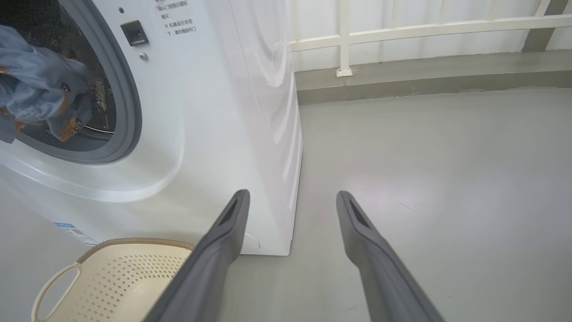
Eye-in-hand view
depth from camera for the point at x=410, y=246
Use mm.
436 mm

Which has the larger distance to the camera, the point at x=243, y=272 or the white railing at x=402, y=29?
the white railing at x=402, y=29

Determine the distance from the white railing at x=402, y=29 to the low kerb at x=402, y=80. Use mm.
199 mm

